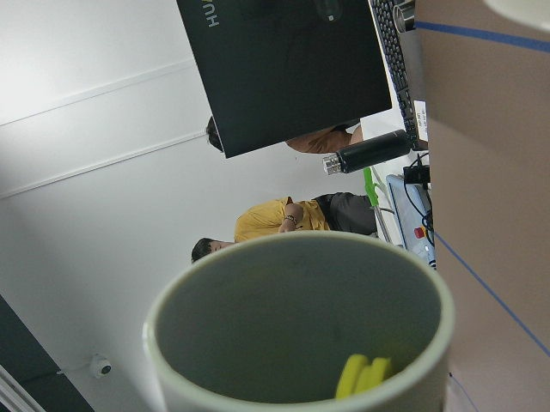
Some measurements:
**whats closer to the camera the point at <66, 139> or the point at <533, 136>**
the point at <533, 136>

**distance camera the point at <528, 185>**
approximately 1.5 ft

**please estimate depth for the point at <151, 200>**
approximately 8.9 ft

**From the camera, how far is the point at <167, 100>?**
approximately 8.1 ft

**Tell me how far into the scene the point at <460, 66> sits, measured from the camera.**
approximately 1.7 ft

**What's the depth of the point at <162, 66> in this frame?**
approximately 7.8 ft

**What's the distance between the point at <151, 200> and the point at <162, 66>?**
approximately 2.9 ft

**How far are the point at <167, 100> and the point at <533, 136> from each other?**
approximately 7.6 ft

